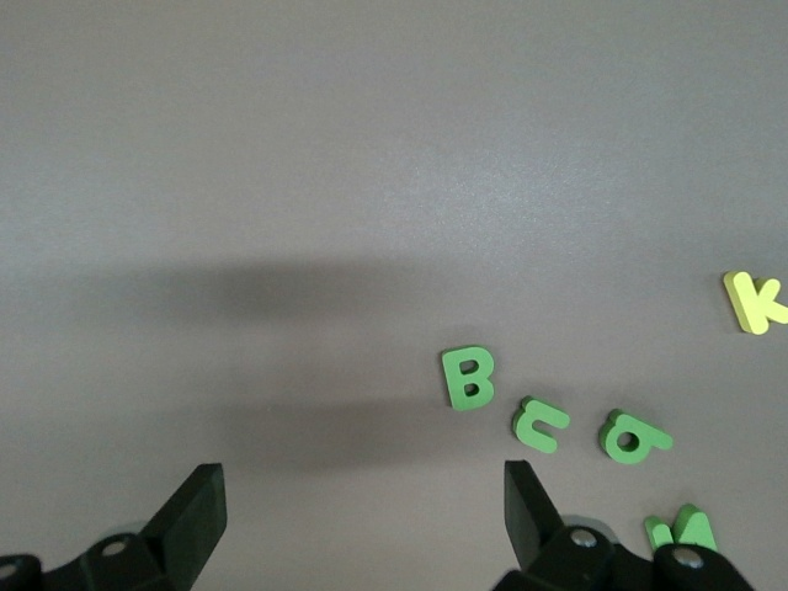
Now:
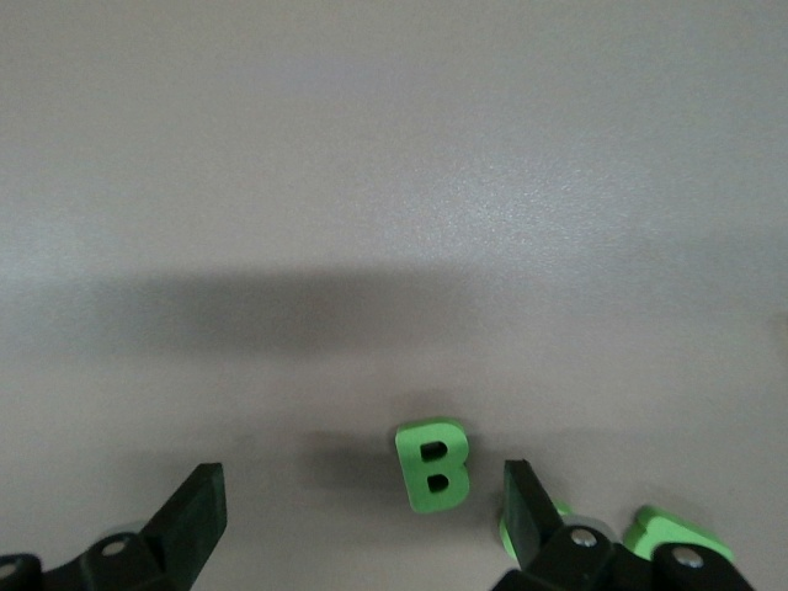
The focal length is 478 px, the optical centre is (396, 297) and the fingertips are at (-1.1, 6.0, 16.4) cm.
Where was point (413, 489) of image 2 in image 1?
[454, 393]
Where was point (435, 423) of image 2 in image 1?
[471, 347]
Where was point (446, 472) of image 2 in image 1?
[477, 382]
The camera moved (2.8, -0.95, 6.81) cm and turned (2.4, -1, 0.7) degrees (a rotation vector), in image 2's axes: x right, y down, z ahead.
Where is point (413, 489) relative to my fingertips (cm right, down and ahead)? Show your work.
In image 1: (454, 393)
Lens distortion: small
Without the rotation = (454, 393) rotated by (-2.4, 1, -0.7) degrees = (464, 413)
Shift in y = 413 - 489 = -76 px
Pixels from centre = 413 - 297 = 116 px
Depth = (focal length * move down - pixels from centre * move ahead) / shift = (478 * (-0.95) - 116 * 6.81) / (-76) = (-454.1 - 789.96) / (-76) = -1244.06 / (-76) = 16.4 cm
Right of the camera = (x - centre x) * depth / focal length = (413 - 396) * 16.4 / 478 = 0.6 cm
Down from the camera = (y - centre y) * depth / focal length = (489 - 297) * 16.4 / 478 = 6.6 cm
From the fingertips = (right, down, depth) - fingertips = (0.6, 6.6, 16.4) - (-1.1, 6.0, 16.4) = (1.7, 0.6, 0.0) cm
If I closed now, would that point be between the fingertips? yes
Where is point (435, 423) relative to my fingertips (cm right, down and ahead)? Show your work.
In image 1: (471, 347)
Lens distortion: small
Without the rotation = (471, 347) rotated by (-2.4, 1, -0.7) degrees = (481, 367)
Shift in y = 367 - 423 = -56 px
Pixels from centre = 367 - 297 = 70 px
Depth = (focal length * move down - pixels from centre * move ahead) / shift = (478 * (-0.95) - 70 * 6.81) / (-56) = (-454.1 - 476.7) / (-56) = -930.8 / (-56) = 16.6 cm
Right of the camera = (x - centre x) * depth / focal length = (435 - 396) * 16.6 / 478 = 1.4 cm
Down from the camera = (y - centre y) * depth / focal length = (423 - 297) * 16.6 / 478 = 4.4 cm
From the fingertips = (right, down, depth) - fingertips = (1.4, 4.4, 16.6) - (-1.1, 6.0, 16.4) = (2.5, -1.6, 0.2) cm
If I closed now, would that point be between the fingertips? maybe
